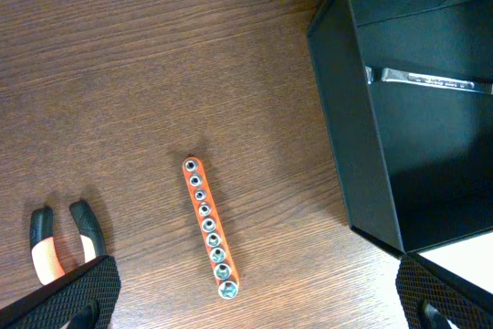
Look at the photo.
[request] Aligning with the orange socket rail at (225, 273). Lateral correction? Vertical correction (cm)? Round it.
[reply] left: 3 cm, down: 11 cm
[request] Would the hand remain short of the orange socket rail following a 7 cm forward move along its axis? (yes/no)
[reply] yes
